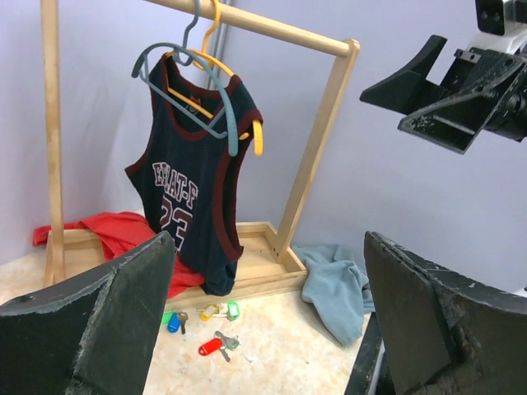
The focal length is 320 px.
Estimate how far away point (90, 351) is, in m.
0.080
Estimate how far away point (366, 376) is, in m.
0.666
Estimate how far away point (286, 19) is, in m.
0.832
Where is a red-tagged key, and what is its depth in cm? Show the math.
Location: (215, 345)
Edge pixels: (199, 352), (221, 341)
Size in the image = √((221 - 199)² + (352 - 341)²) = 25 px
Actual size ≈ 4.6 cm
Distance from the camera = focal length · actual size / size in the image = 320 · 4.6 / 25 = 58.9 cm
